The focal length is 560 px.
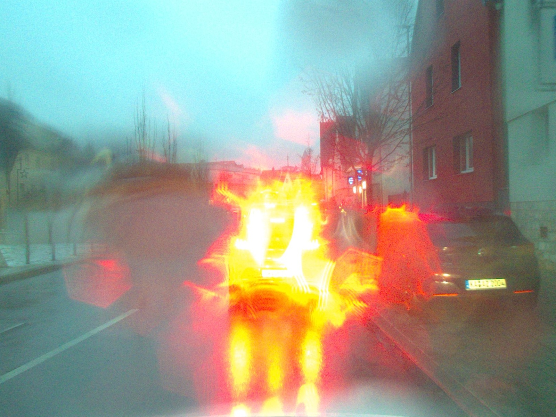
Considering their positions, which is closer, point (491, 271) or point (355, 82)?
point (491, 271)

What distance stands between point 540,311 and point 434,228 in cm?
164

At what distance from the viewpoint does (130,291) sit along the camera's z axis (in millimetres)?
10478

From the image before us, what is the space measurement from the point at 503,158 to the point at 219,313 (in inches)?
388

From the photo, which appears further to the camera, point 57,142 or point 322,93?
point 57,142

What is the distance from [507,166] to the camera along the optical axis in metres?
14.9

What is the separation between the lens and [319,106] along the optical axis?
1492 centimetres

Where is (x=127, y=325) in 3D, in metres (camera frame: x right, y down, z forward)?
(-1.99, 1.48, 7.45)

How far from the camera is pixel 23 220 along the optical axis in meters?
23.4

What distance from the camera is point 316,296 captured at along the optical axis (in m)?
9.42

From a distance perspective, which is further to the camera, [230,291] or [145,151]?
[145,151]

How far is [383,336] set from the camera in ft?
22.9

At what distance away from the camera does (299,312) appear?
917 centimetres

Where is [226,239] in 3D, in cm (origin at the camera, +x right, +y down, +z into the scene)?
(-87, 50, 945)

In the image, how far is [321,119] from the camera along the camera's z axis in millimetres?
15249

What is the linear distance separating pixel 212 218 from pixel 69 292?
38394 mm

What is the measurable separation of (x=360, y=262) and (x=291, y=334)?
486cm

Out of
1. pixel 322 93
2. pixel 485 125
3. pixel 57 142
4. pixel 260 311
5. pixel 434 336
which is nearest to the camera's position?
pixel 434 336

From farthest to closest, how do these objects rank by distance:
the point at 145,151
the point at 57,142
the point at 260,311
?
the point at 57,142, the point at 145,151, the point at 260,311

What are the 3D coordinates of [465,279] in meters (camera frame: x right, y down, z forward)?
(2.44, 0.88, 7.28)

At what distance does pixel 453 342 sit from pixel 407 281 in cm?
176

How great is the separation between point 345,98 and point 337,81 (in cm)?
48

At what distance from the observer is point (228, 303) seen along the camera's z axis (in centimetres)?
929
